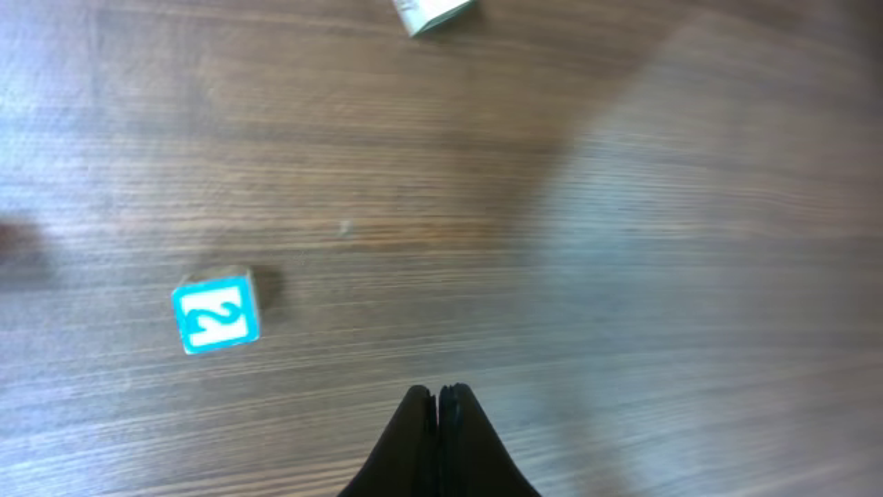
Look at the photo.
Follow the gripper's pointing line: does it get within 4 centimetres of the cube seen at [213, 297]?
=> No.
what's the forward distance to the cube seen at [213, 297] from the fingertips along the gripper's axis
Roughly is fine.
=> I'd say 0.09 metres.
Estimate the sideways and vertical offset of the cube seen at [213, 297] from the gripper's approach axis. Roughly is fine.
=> Move the gripper 0.09 metres to the left and 0.03 metres down.
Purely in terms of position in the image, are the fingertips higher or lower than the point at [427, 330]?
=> In the image, the fingertips appear lower than the point at [427, 330].
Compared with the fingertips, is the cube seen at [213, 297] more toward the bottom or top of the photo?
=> The cube seen at [213, 297] is nearer the top of the photo than the fingertips.
